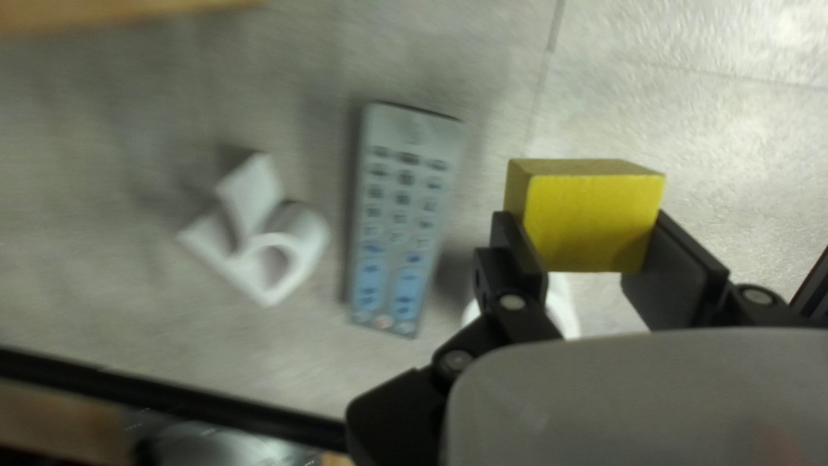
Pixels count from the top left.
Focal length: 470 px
[request] Let me know whether the long silver-grey plastic remote control exceeds 3 centimeters in width. Yes or no?
[reply] yes
[request] Measure how far the long silver-grey plastic remote control at pixel (412, 140) and the yellow block at pixel (582, 201) are from each other. Answer in cm. A rough figure will do. Number only.
[reply] 11
